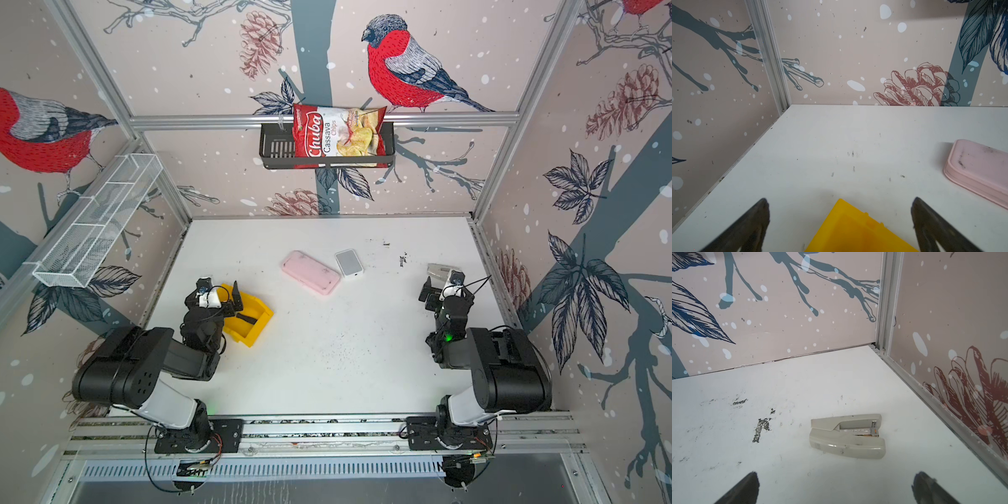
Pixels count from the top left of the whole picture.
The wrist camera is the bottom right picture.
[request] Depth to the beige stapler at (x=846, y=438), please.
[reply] Around 204 mm.
